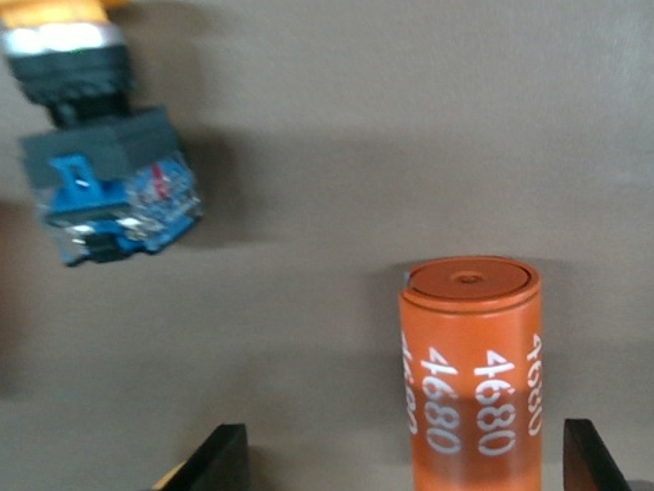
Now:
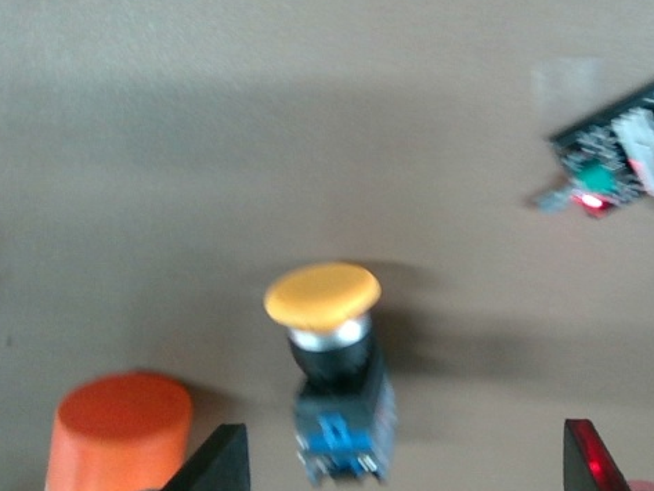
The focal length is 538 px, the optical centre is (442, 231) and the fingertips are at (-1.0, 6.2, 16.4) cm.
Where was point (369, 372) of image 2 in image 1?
[129, 113]
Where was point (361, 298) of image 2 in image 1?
out of view
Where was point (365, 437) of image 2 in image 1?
[122, 191]
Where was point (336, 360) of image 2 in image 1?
[61, 70]
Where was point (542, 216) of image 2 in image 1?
out of view
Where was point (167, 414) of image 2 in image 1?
out of view
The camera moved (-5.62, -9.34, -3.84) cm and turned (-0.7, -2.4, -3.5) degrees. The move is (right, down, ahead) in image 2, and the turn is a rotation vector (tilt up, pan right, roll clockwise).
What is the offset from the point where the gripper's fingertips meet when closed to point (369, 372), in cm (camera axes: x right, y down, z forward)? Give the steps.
Same point in image 1: (129, 113)
Lens distortion: small
Without the rotation = (129, 113) rotated by (0.7, 2.4, 3.5) degrees = (165, 91)
Disparity in y = 91 - 372 = -281 px
Pixels from centre = 91 - 231 = -140 px
Depth = (focal length × move down - pixels from centre × move ahead) / disparity = (538 × (-9.34) - (-140) × (-3.84)) / (-281) = (-5024.92 - 537.6) / (-281) = -5562.52 / (-281) = 19.8 cm
Right of the camera = (x - centre x) × depth / focal length = (369 - 442) × 19.8 / 538 = -2.7 cm
Down from the camera = (y - centre y) × depth / focal length = (372 - 231) × 19.8 / 538 = 5.2 cm
Offset = (right, down, depth) - fingertips = (-2.7, 5.2, 19.8) - (-1.0, 6.2, 16.4) = (-1.7, -1.0, 3.4) cm
Between the fingers? no
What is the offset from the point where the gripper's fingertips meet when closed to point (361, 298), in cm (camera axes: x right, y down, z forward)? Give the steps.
Same point in image 1: out of view, so can't triangulate
Depth by eye ≈ 18.7 cm
Right of the camera = (x - centre x) × depth / focal length = (361 - 442) × 18.7 / 538 = -2.8 cm
Down from the camera = (y - centre y) × depth / focal length = (298 - 231) × 18.7 / 538 = 2.3 cm
Offset = (right, down, depth) - fingertips = (-2.8, 2.3, 18.7) - (-1.0, 6.2, 16.4) = (-1.8, -3.9, 2.3) cm
Between the fingers? no
